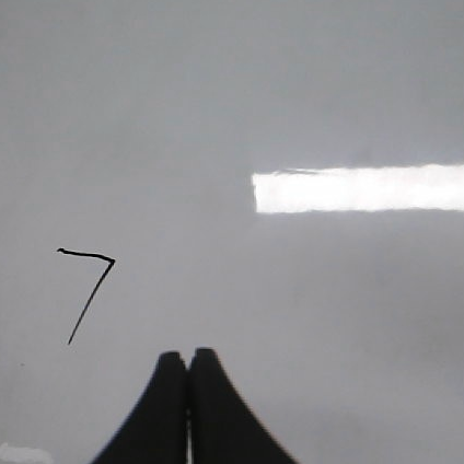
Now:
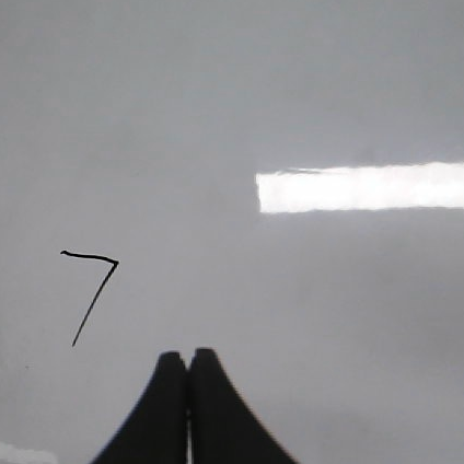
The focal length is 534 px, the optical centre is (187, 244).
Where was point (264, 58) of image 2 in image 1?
[262, 58]
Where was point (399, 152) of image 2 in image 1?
[397, 154]
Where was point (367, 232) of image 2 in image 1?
[363, 233]
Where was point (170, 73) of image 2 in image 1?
[168, 72]
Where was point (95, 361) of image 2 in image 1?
[91, 360]
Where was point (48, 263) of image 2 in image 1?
[44, 260]
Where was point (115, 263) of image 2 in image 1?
[112, 261]
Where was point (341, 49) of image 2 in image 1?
[340, 50]
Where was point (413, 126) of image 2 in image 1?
[410, 127]
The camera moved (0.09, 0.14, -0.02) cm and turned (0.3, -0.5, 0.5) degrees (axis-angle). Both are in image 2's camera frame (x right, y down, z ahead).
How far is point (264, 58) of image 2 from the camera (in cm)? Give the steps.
Match in image 1: (262, 58)
Lens distortion: small
With the camera's turn undone = (262, 58) rotated by (-0.3, 0.5, -0.5) degrees = (265, 60)
Shift in y = 60 - 58 = 2 px, too small to triangulate
Estimated depth ≈ 43.5 cm
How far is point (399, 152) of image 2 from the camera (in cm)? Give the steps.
Match in image 1: (397, 154)
Lens distortion: small
With the camera's turn undone = (397, 154) rotated by (-0.3, 0.5, -0.5) degrees = (401, 155)
Shift in y = 155 - 152 = 3 px, too small to triangulate
Estimated depth ≈ 36.9 cm
